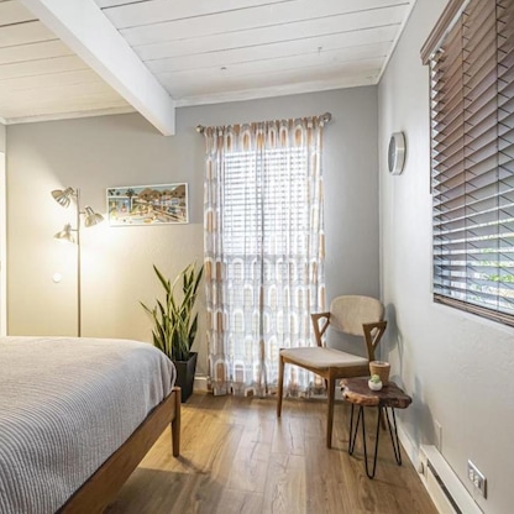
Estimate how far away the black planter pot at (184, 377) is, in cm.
293.8
